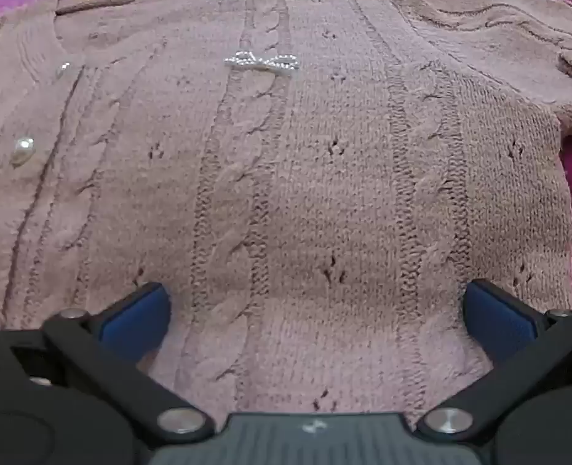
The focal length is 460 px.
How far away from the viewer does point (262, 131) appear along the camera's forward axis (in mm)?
171

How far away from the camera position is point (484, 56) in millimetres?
200

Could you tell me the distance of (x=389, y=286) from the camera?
5.30 inches

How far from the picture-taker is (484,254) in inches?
5.35

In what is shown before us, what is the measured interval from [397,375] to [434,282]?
0.106 ft

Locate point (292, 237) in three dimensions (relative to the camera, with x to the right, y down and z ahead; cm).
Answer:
(0.2, 0.1, 14.5)

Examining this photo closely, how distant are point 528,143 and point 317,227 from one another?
85 mm

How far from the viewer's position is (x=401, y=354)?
12.3 cm

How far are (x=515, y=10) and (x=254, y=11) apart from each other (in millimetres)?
157

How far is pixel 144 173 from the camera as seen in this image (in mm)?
165

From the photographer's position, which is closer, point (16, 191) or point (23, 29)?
point (16, 191)

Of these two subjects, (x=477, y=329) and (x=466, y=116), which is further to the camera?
(x=466, y=116)

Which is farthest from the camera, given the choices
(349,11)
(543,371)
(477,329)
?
(349,11)

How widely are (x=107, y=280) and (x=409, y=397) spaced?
3.95 inches

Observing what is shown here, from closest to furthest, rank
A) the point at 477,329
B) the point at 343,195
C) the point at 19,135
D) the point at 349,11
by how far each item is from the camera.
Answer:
1. the point at 477,329
2. the point at 343,195
3. the point at 19,135
4. the point at 349,11

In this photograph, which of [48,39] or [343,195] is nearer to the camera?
[343,195]

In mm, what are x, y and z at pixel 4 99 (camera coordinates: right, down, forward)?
(-163, -70, 218)

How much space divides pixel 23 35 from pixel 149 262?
253 millimetres

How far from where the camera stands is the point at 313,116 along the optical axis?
0.576 ft

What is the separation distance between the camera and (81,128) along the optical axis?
0.601 ft

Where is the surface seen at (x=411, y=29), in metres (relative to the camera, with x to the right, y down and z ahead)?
(0.070, -0.112, 0.230)

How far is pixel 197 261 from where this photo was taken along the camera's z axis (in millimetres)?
145

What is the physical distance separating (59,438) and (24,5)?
391mm
